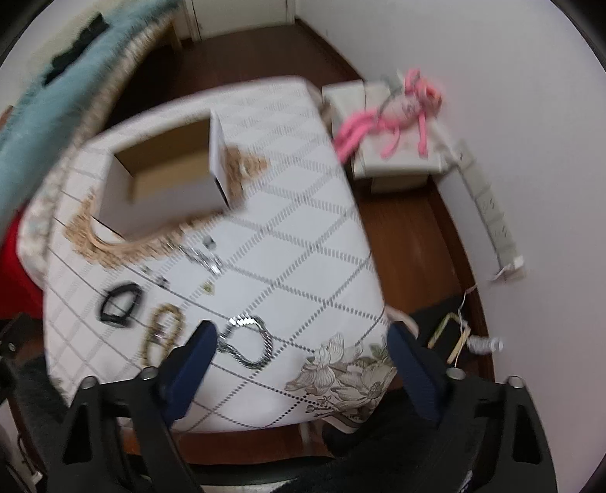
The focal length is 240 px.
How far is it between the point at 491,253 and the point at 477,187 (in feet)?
0.658

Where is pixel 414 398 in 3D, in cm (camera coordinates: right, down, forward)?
(4.5, 5.9, 7.3)

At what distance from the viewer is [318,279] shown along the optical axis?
0.271 metres

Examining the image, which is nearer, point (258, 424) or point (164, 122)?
point (258, 424)

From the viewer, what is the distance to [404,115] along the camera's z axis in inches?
25.20

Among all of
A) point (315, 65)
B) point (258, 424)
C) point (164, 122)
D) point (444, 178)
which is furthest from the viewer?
point (315, 65)

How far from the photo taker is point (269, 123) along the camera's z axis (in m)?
0.354

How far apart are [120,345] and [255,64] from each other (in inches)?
61.47

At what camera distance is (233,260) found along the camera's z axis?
27.5 cm

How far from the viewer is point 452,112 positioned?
0.547 meters

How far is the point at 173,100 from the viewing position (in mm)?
1024

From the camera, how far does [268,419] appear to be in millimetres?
214

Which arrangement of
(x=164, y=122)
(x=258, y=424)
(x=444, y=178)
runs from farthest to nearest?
(x=444, y=178) > (x=164, y=122) > (x=258, y=424)

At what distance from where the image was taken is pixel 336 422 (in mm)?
280

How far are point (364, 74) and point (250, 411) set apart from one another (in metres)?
1.337

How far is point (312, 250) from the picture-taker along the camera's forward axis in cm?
28.2

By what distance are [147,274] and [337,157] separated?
31.2cm

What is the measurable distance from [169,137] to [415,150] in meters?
0.690

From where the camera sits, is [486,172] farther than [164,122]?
Yes

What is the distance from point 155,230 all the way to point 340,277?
25.4 centimetres

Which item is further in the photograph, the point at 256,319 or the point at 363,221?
the point at 363,221

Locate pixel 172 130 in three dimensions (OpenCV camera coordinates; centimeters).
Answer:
(-18.2, -16.5, 27.2)

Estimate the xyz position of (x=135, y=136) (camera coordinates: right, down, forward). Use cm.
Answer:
(-32.9, -22.3, 35.1)
